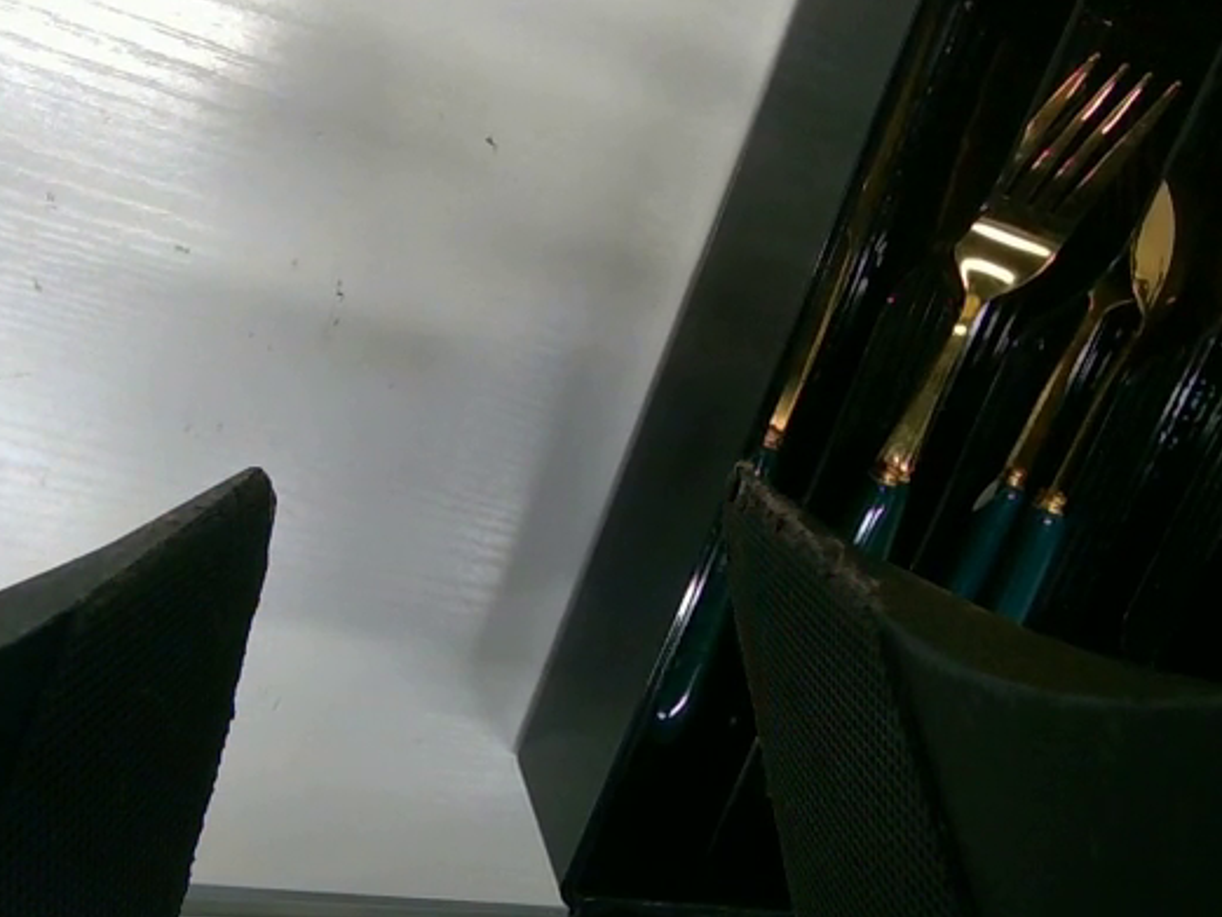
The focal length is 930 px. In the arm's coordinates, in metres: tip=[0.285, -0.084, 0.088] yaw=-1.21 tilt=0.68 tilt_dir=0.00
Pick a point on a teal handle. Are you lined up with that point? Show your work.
Teal handle: pixel (995, 514)
Going straight down, the gripper lands at: (419, 372)
Gap right in the image: about 0.158 m
Gap up in the image: about -0.046 m
Image right, in the arm's axes = (cos(yaw), sin(yaw)) = (cos(-1.21), sin(-1.21)) = (0.353, -0.936)
Image up, in the arm's axes = (-sin(yaw), cos(yaw)) = (0.936, 0.353)
Move = gap right * image right + gap up * image up = 0.158 * (0.353, -0.936) + (-0.046) * (0.936, 0.353) = (0.013, -0.164) m
Goal = tip + move = (0.285, -0.084) + (0.013, -0.164) = (0.298, -0.248) m
Length of the move = sqrt(0.013^2 + (-0.164)^2) = 0.165 m
Lined up (within 0.02 m)? 0.165 >= 0.02, so no
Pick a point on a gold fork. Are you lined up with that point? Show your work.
Gold fork: pixel (1054, 179)
Going straight down, the gripper lands at: (419, 372)
Gap right in the image: about 0.136 m
Gap up in the image: about 0.047 m
Image right, in the arm's axes = (cos(yaw), sin(yaw)) = (cos(-1.21), sin(-1.21)) = (0.353, -0.936)
Image up, in the arm's axes = (-sin(yaw), cos(yaw)) = (0.936, 0.353)
Move = gap right * image right + gap up * image up = 0.136 * (0.353, -0.936) + 0.047 * (0.936, 0.353) = (0.092, -0.111) m
Goal = tip + move = (0.285, -0.084) + (0.092, -0.111) = (0.377, -0.195) m
Length of the move = sqrt(0.092^2 + (-0.111)^2) = 0.144 m
Lined up (within 0.02 m)? 0.144 >= 0.02, so no
